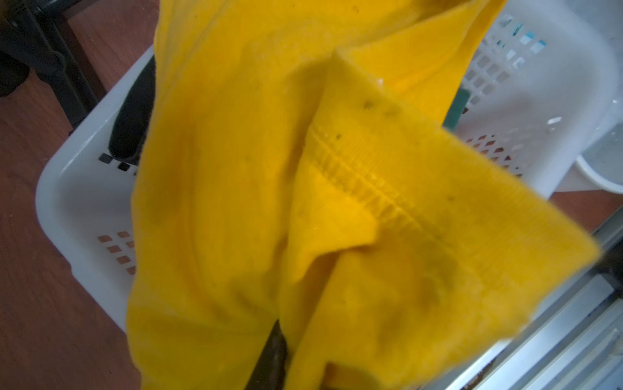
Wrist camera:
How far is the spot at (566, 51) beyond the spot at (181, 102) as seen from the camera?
6.8 cm
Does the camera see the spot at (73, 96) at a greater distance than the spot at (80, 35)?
no
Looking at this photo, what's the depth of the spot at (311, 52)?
7.6 cm
